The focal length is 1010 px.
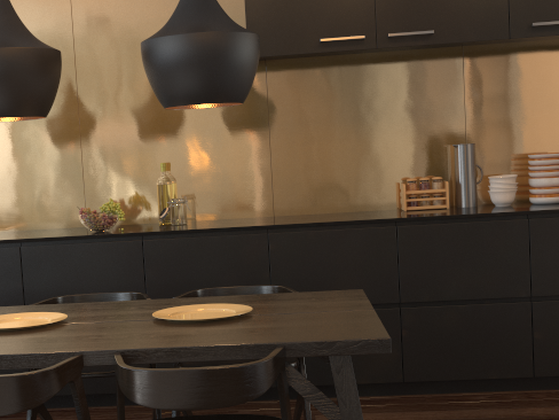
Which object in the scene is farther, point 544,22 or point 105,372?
point 544,22

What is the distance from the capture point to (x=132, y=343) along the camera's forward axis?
307cm

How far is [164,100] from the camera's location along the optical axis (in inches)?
135

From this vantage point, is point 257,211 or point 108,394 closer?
point 108,394

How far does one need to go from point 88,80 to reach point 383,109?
166 cm

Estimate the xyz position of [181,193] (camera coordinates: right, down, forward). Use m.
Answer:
(-0.56, -0.09, 5.73)

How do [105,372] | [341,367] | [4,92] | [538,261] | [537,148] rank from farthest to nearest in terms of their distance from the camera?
[537,148], [538,261], [105,372], [4,92], [341,367]

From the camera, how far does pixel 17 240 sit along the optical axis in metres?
5.04

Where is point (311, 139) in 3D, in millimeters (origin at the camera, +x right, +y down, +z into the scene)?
(171, -391, 5711)

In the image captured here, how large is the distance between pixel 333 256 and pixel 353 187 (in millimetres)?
782

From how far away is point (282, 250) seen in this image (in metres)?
5.04

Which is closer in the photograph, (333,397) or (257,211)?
(333,397)

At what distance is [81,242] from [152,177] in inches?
31.5

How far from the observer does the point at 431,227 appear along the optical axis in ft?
16.5

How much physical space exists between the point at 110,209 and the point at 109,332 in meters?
1.99

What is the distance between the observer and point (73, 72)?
18.7 ft

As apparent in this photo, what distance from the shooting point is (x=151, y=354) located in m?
2.98

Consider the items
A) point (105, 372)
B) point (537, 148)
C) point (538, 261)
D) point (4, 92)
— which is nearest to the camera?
point (4, 92)

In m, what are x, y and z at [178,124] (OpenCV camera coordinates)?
(-0.57, -0.48, 5.71)

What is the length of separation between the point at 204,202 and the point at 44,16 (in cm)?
139

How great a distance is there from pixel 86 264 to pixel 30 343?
1.90 m

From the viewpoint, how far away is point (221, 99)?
3.39 metres

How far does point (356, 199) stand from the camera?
573 cm
